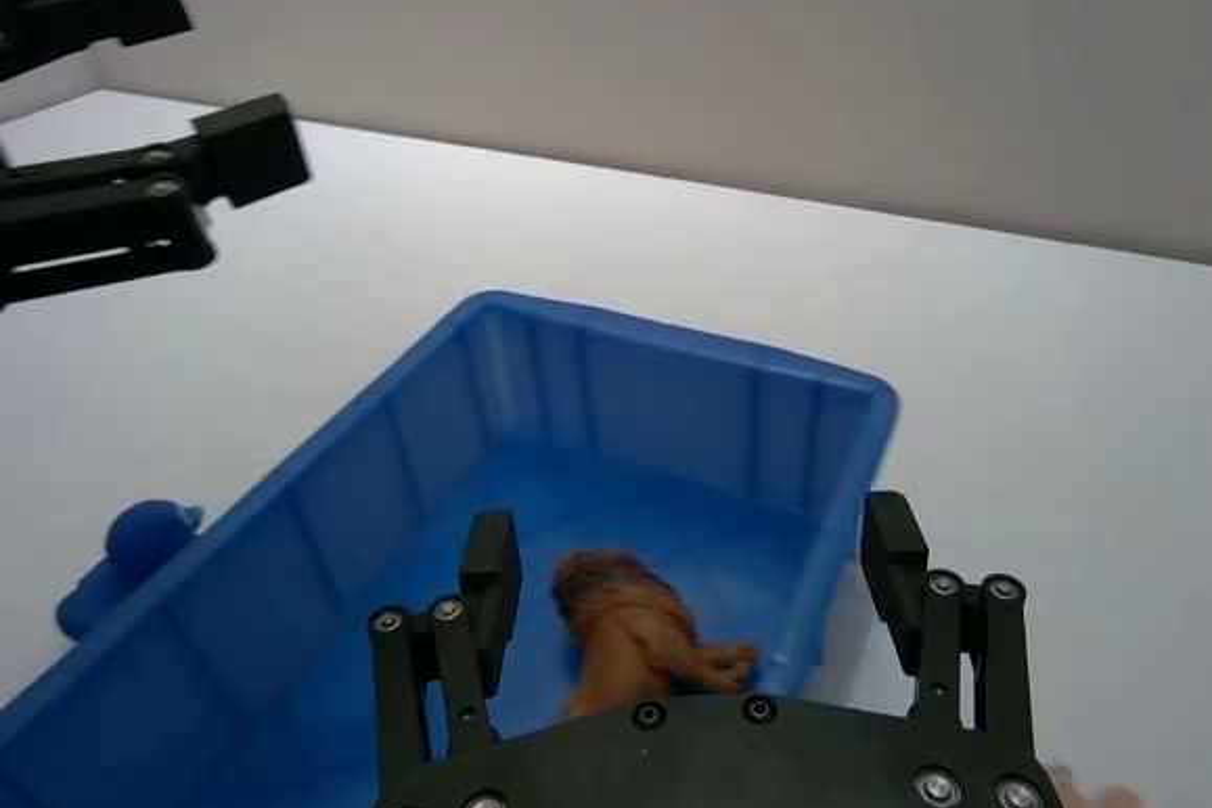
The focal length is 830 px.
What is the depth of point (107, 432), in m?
0.401
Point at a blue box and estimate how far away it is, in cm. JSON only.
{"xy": [700, 451], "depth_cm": 33.8}
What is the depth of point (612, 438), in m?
0.355
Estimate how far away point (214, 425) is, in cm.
40.0
